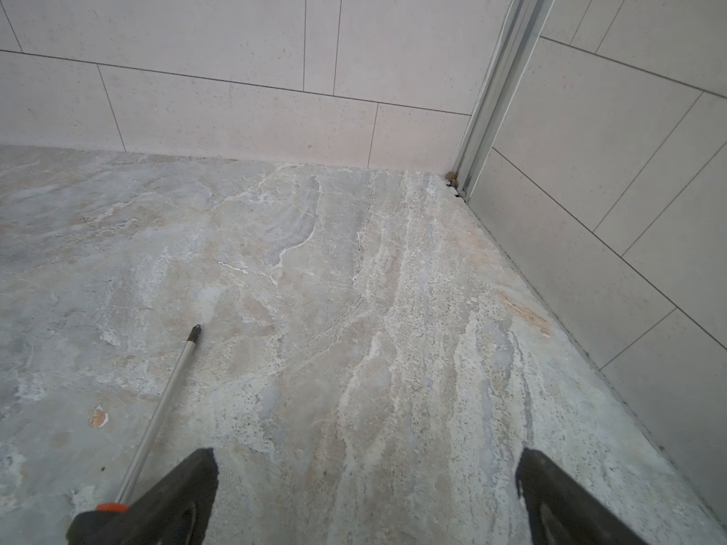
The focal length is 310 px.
What's the range from the camera to pixel (572, 210)? Tell me briefly. Answer: Seen from the camera, pixel (572, 210) lies at a depth of 32.9 centimeters.
What depth does the camera see pixel (523, 212) at? Tell me briefly. Answer: Pixel (523, 212) lies at roughly 39.3 centimeters from the camera.
Which of pixel (175, 106) or pixel (200, 260) is the shorter distance from the camera? Tell me briefly. Answer: Weighing pixel (175, 106) against pixel (200, 260) for camera distance, the nearer is pixel (200, 260).
How far is pixel (48, 296) from where the picture was taken? Tell me briefly. Answer: Looking through the camera, pixel (48, 296) is about 20.9 centimeters away.
Figure out whether pixel (438, 104) or pixel (623, 418) is nearer the camera. Tell me briefly. Answer: Of pixel (623, 418) and pixel (438, 104), the camera is closer to pixel (623, 418).
